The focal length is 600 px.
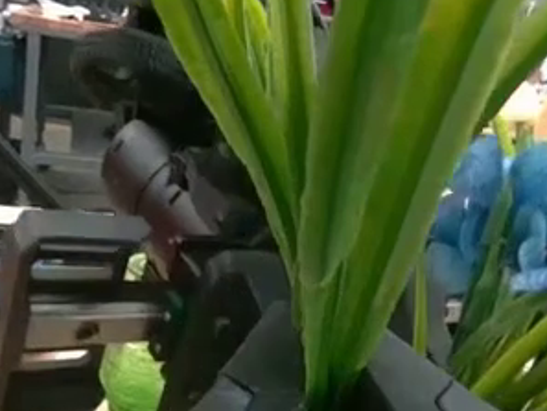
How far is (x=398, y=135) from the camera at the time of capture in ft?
0.230

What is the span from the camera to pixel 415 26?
6.5cm

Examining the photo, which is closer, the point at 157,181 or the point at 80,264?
the point at 80,264

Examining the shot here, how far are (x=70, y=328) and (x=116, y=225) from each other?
0.097ft

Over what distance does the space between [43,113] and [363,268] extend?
2.956 meters

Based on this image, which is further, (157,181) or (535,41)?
(157,181)

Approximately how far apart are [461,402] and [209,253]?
132 millimetres

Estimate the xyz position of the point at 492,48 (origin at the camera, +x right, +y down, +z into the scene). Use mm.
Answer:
(24, -17, 65)

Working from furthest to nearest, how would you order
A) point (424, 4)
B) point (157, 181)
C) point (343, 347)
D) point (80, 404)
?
point (157, 181) > point (80, 404) > point (343, 347) > point (424, 4)

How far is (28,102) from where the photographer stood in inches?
102.04

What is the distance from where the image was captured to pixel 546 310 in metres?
0.143

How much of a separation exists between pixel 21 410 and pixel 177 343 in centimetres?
4.5

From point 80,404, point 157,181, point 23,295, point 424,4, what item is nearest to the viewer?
point 424,4

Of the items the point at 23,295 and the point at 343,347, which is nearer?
the point at 343,347

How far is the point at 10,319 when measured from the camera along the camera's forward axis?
0.145 metres

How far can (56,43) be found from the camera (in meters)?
2.703

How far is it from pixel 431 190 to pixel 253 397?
32 millimetres

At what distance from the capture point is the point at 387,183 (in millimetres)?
73

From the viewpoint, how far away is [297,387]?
7.1cm

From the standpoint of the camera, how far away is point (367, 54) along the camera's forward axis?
0.066m

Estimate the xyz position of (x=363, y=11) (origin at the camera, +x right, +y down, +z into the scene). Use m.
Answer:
(0.010, -0.021, 0.064)

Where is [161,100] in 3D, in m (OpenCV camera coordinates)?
(-0.044, -0.041, 0.234)
